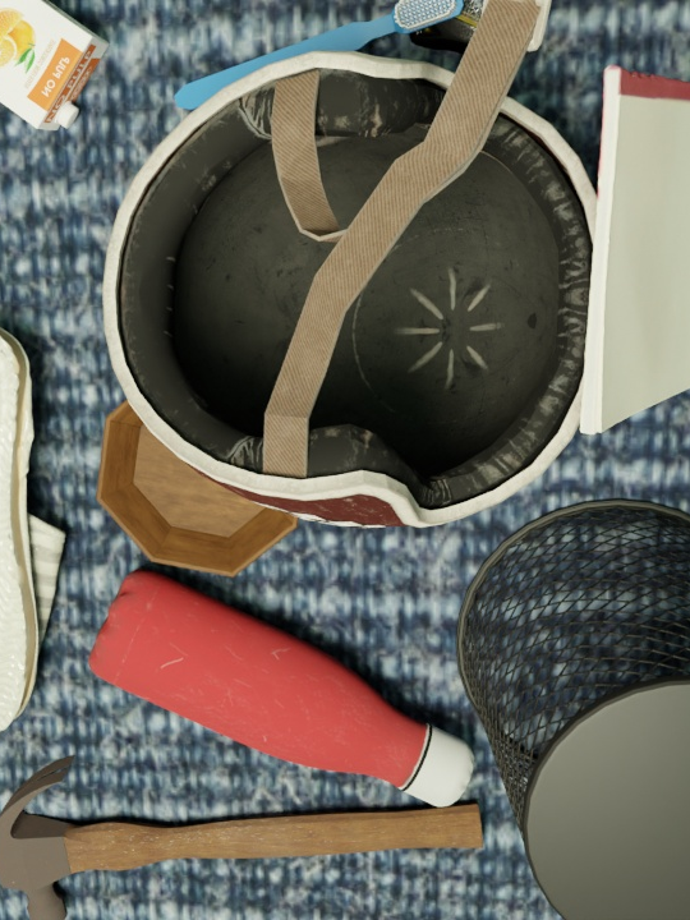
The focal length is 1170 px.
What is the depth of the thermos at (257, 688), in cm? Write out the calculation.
Edge pixels: (107, 613), (470, 780)
True size parallel to the image plane ≈ 24.4 cm
Size in the image = sqrt((470 - 107)^2 + (780 - 613)^2) = 400 px
Distance from the camera = focal length * true size / size in the image = 1170 * 24.4 / 400 = 71.4 cm
